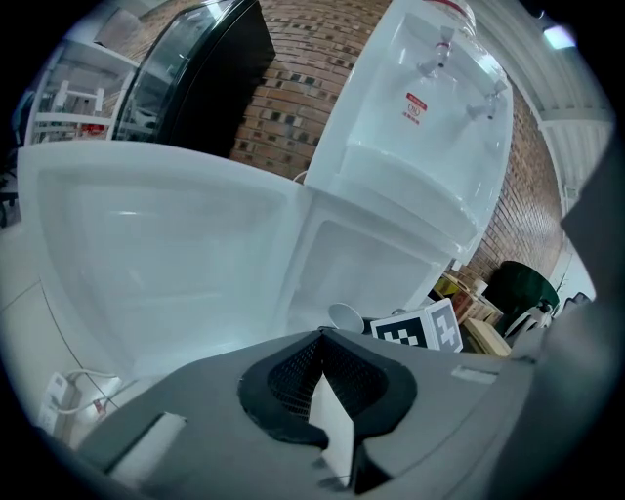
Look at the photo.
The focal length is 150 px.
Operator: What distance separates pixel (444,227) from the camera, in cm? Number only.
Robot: 13.9
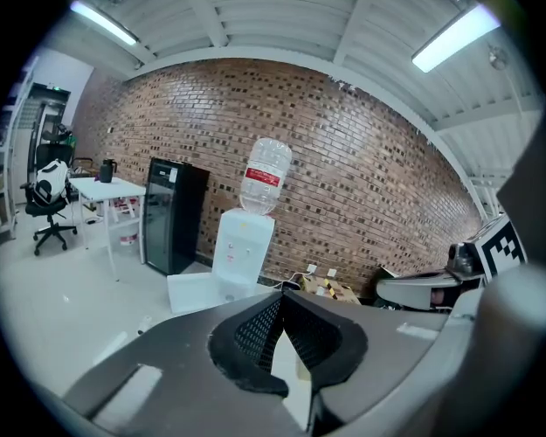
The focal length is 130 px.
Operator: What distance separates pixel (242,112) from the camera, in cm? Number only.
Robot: 103.3
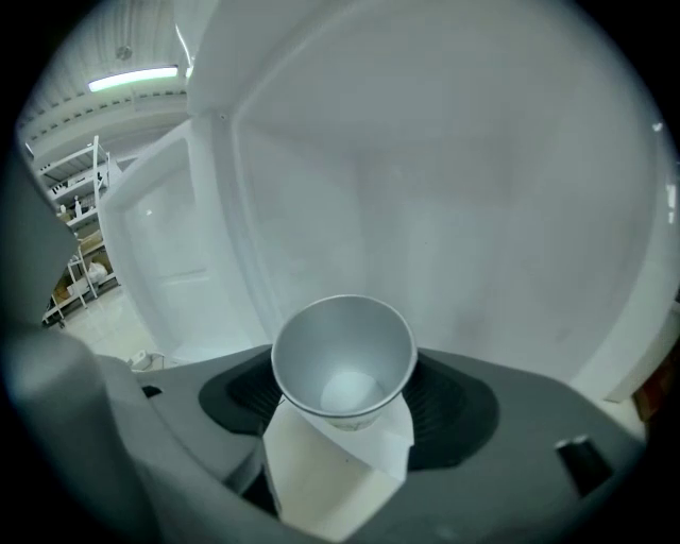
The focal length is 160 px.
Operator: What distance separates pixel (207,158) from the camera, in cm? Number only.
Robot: 9.5
